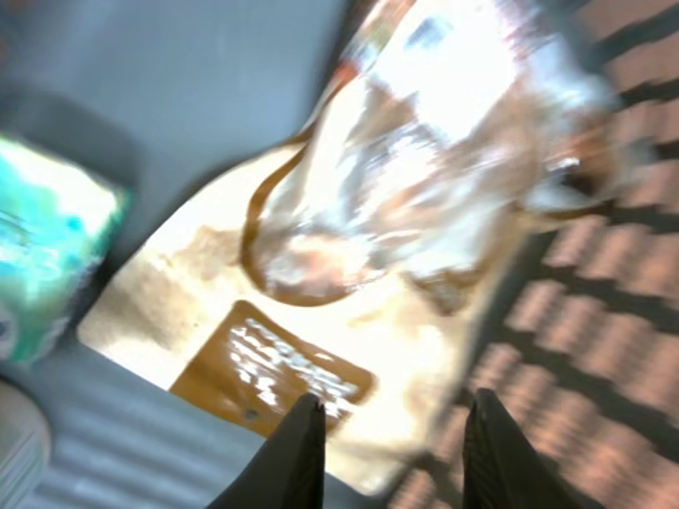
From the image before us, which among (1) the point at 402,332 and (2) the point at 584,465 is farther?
(1) the point at 402,332

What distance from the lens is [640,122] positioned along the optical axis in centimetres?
19.6

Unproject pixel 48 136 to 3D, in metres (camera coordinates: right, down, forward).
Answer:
(-0.113, -0.046, 0.190)

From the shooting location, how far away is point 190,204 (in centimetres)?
20.0

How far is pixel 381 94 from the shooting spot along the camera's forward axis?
18.6cm

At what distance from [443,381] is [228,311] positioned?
0.353 ft

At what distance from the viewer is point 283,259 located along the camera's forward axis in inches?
7.67

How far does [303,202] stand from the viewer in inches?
7.63

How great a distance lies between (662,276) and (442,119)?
107mm

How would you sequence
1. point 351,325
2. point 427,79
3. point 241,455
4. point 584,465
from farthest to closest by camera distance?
point 241,455 > point 351,325 > point 427,79 > point 584,465

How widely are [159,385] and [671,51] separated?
25.9 centimetres

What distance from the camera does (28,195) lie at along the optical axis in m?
0.167

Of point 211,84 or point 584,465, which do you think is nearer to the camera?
point 584,465

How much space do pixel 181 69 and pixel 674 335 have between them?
21.5cm

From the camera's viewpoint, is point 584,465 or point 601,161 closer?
point 584,465

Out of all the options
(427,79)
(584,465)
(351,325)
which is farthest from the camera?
(351,325)

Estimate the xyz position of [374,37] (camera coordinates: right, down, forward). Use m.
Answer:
(0.014, -0.088, 0.184)

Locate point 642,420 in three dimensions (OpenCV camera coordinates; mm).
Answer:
(105, 57, 148)

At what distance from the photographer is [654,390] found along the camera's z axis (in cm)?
14.9

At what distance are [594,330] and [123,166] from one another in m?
0.206

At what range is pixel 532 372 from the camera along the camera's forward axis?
197mm

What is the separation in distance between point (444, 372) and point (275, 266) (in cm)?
9.8

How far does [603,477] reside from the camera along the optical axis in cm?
15.0
